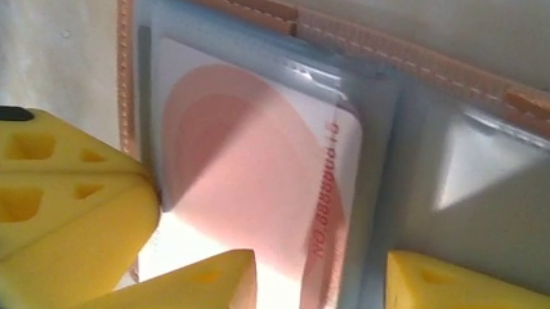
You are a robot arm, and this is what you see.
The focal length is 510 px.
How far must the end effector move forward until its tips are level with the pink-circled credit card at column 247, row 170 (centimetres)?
The pink-circled credit card at column 247, row 170 is 2.0 centimetres ahead.
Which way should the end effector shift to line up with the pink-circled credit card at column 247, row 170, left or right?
Left, no doubt.
